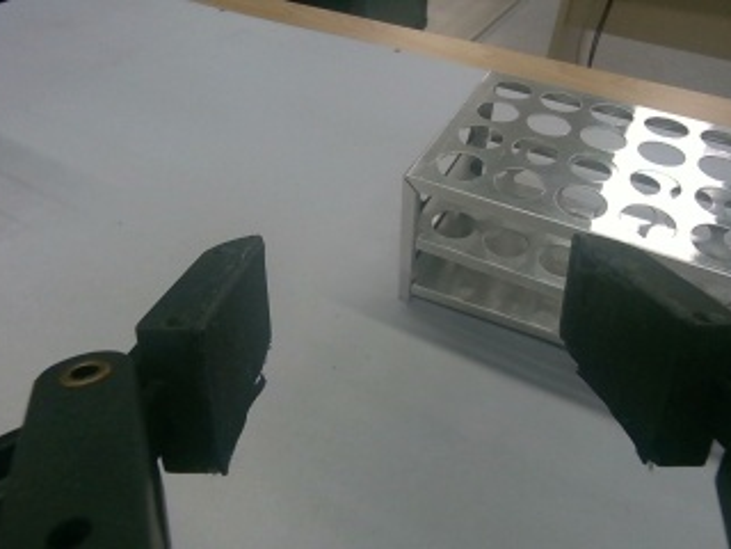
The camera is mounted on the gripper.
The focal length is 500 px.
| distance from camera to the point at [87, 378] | 0.069 m |
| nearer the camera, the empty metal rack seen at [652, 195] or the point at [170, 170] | the empty metal rack seen at [652, 195] |
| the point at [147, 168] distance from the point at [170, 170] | 0.016 m |
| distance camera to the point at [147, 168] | 0.316 m |
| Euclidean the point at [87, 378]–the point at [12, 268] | 0.236 m |
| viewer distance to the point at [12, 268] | 0.256 m |
